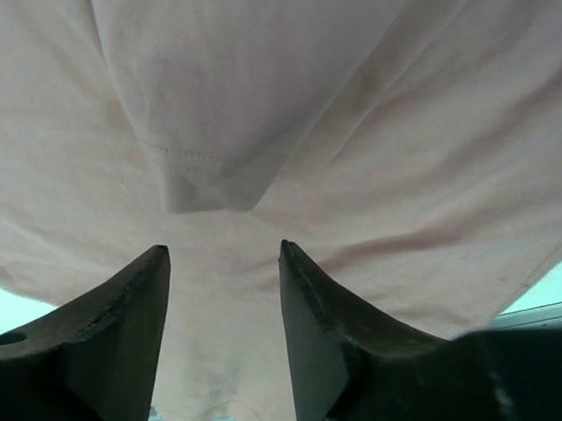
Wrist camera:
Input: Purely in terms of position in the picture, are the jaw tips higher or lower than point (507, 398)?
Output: higher
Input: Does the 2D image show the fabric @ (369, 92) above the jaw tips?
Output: yes
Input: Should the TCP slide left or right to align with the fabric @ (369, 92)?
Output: right
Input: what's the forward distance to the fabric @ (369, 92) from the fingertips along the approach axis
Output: 5.5 centimeters
